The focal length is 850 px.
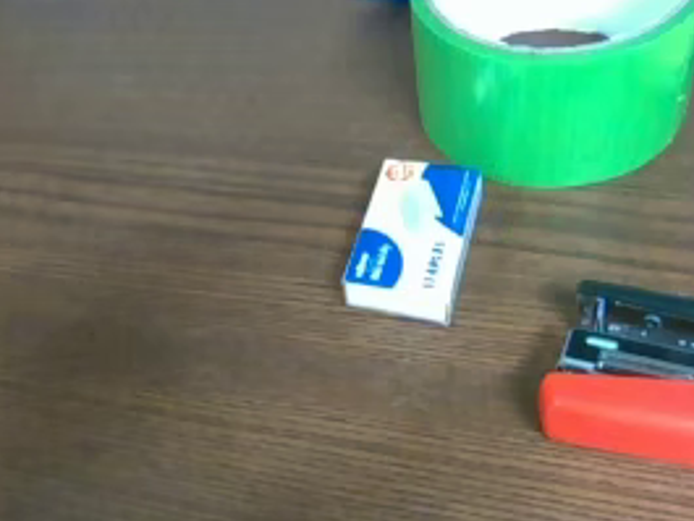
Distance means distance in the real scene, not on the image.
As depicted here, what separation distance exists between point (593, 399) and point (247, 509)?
9.3 centimetres

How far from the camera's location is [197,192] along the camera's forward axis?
30.4cm

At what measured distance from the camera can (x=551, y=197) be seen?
0.281 metres

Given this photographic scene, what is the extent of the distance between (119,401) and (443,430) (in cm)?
9.7

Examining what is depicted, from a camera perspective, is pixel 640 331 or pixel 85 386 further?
pixel 85 386

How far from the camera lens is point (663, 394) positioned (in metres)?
0.210

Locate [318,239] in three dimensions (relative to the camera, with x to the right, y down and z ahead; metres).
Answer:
(-0.010, -0.007, 0.283)

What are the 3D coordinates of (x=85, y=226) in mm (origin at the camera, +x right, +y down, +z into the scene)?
(-96, -12, 301)

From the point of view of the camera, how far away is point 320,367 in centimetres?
25.0

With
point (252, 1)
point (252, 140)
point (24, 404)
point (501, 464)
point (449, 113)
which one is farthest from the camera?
point (252, 1)

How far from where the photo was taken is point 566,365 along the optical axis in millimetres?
223

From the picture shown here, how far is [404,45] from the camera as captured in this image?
34.2 centimetres

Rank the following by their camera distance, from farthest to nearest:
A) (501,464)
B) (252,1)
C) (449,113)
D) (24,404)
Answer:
(252,1), (449,113), (24,404), (501,464)

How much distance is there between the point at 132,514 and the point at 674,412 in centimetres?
14.1

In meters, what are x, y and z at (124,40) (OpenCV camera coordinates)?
(-0.100, -0.098, 0.375)

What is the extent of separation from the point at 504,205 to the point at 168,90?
0.488 ft

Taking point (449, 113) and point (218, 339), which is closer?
point (218, 339)

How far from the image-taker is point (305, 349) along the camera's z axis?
10.04 inches

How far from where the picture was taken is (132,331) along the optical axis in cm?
26.8

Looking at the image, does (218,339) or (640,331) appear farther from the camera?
(218,339)

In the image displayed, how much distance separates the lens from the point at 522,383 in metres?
0.239

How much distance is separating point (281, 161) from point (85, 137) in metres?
0.086

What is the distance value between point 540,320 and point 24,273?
0.572 feet
